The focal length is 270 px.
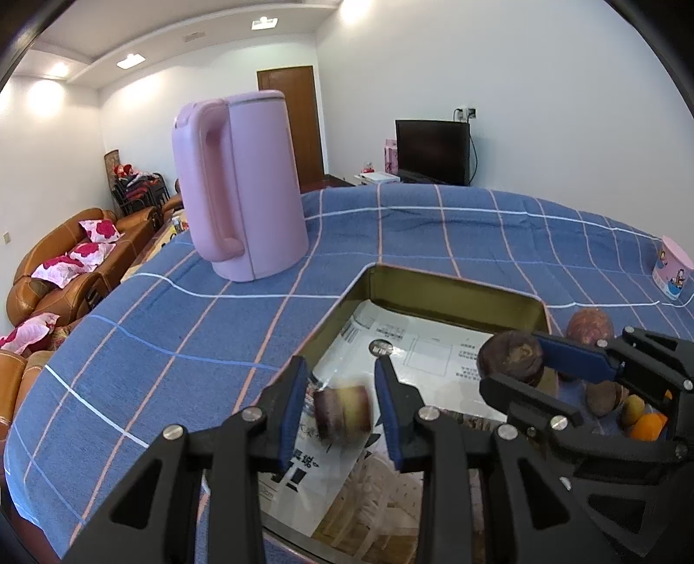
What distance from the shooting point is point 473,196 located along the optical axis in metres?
0.34

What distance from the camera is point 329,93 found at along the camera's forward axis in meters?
3.00

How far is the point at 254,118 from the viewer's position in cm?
21.0

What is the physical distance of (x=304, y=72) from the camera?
2.98m

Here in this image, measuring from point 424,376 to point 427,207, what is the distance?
254mm

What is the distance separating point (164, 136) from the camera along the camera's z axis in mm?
2730

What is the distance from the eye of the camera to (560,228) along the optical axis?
295mm

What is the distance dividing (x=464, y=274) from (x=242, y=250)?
246 mm

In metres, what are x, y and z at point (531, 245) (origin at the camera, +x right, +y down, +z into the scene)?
(0.273, -0.073, 0.299)

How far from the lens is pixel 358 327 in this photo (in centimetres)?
21.2

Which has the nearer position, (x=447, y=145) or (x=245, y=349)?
(x=245, y=349)

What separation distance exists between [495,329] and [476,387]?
0.197 feet

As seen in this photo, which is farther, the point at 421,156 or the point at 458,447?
the point at 421,156

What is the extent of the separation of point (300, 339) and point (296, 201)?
7.00 inches

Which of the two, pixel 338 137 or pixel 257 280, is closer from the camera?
pixel 257 280

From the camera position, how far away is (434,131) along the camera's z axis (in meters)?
1.41

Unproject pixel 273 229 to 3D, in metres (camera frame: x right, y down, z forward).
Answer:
(-0.074, -0.075, 0.286)

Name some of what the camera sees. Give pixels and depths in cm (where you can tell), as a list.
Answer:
- blurred purple-and-yellow fruit [343,414]: 11.9 cm
- pink kettle [243,187]: 24.1 cm
- orange [649,427]
- pink cartoon-printed box [672,271]
- blue checked cloth [174,339]: 22.0 cm
